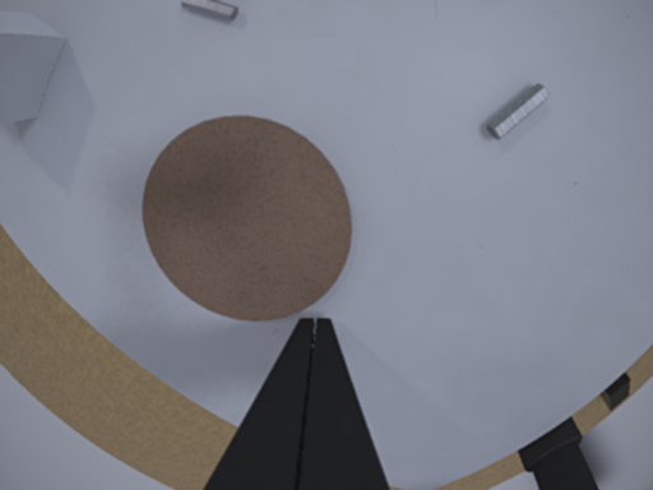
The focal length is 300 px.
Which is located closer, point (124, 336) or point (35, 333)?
point (124, 336)

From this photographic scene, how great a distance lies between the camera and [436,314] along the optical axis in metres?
0.152

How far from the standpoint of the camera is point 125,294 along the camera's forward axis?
0.151 meters

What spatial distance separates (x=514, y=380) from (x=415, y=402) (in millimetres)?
82

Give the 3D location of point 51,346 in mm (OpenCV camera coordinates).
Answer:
(-2156, 795, 1543)

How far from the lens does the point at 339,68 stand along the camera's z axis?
10.2cm

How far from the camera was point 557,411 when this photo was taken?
0.214 meters

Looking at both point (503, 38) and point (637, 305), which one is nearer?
point (503, 38)

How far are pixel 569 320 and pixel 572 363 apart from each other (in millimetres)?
62

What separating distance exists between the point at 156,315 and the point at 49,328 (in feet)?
7.824

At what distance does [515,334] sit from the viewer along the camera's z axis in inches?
6.31

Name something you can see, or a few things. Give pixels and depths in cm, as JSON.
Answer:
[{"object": "coaster", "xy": [246, 218], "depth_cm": 12.6}]

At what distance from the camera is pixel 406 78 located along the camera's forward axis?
10.3cm

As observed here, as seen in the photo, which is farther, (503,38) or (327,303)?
(327,303)

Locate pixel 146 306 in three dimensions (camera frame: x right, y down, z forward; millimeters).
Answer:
(-108, 37, 155)

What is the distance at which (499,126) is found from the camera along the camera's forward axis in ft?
0.335

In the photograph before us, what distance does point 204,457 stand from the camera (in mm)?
2044

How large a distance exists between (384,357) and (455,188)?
0.342 ft
